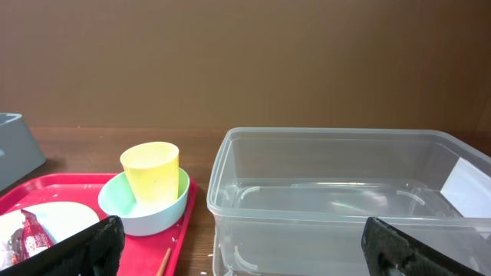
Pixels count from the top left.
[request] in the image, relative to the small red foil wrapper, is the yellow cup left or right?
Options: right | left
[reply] right
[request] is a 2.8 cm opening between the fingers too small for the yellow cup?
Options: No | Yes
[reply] Yes
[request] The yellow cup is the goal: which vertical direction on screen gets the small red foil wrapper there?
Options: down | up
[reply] up
